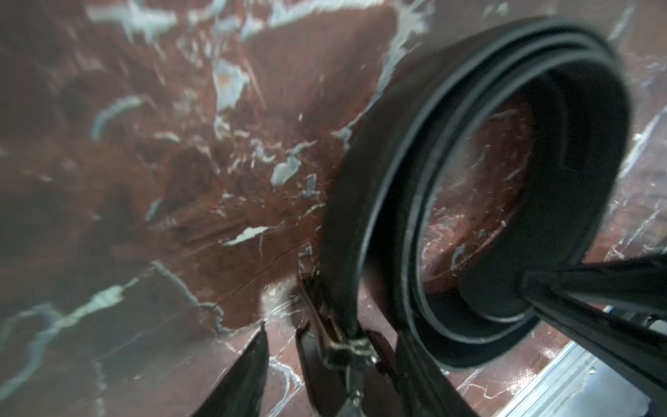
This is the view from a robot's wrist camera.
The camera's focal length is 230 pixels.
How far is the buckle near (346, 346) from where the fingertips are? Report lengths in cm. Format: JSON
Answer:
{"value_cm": 2.4}
